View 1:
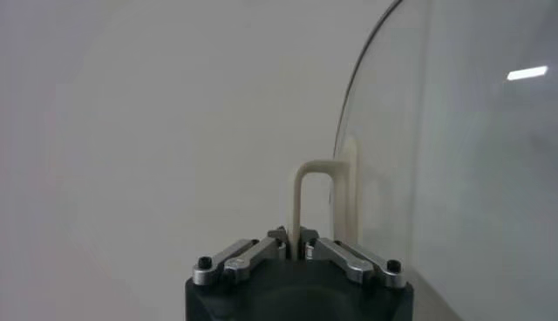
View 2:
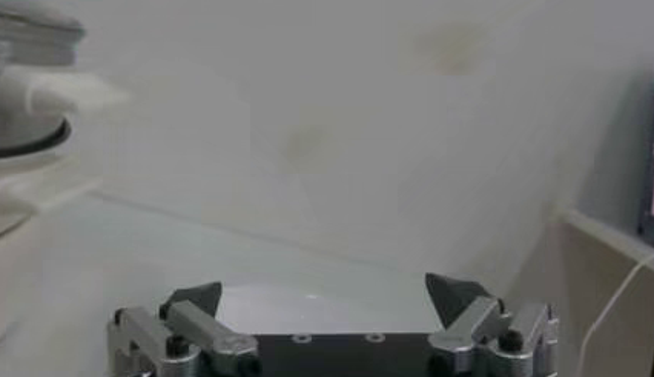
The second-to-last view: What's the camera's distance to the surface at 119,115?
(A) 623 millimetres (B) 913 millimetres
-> (A) 623 millimetres
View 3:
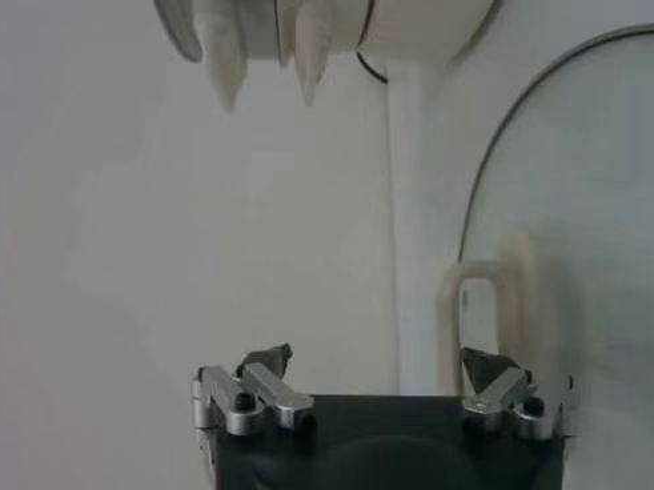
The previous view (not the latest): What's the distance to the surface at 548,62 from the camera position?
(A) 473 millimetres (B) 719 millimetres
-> (B) 719 millimetres
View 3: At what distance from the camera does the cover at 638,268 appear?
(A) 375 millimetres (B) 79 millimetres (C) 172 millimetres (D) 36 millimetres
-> (C) 172 millimetres
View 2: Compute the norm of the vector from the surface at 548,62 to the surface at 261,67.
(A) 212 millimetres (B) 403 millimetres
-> (B) 403 millimetres
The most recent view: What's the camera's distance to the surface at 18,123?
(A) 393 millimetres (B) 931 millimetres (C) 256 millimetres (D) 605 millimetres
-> (D) 605 millimetres
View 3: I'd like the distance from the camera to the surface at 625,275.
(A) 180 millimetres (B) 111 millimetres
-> (A) 180 millimetres
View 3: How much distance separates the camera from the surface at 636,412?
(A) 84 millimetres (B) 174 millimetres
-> (B) 174 millimetres
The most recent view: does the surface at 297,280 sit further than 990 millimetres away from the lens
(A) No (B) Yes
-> (A) No
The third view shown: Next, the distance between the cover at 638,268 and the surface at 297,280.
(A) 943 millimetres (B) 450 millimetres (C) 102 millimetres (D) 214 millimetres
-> (B) 450 millimetres
